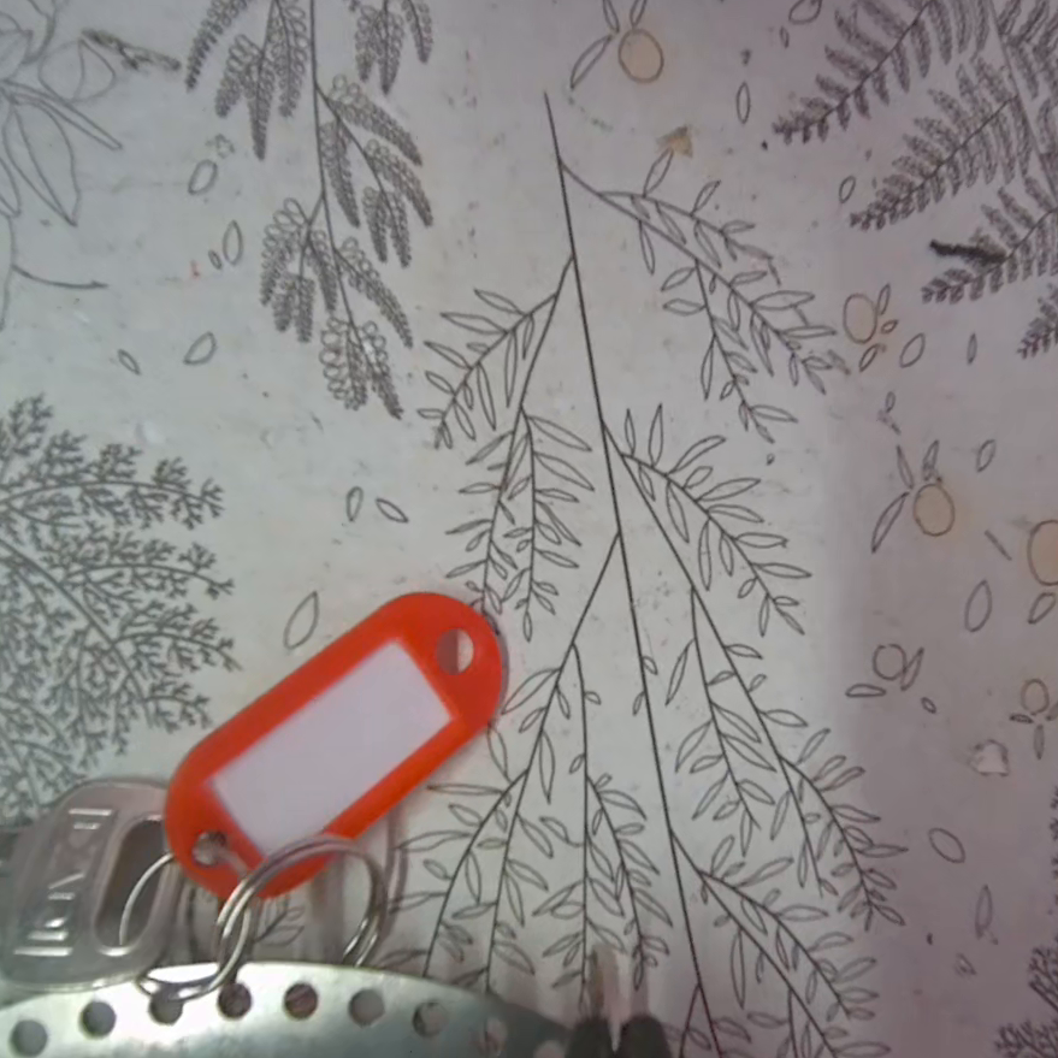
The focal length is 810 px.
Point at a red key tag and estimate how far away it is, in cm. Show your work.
Position in the image: (371, 714)
Edges: (285, 679), (385, 814)
Size in pixels = √((385 − 285)² + (814 − 679)²) = 168 px
Real size ≈ 2.2 cm
Distance from the camera = focal length × real size ÷ size in pixels = 810 × 2.2 ÷ 168 = 10.6 cm
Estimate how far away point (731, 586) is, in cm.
13.3
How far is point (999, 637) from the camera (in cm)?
14.3
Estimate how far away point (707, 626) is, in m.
0.132
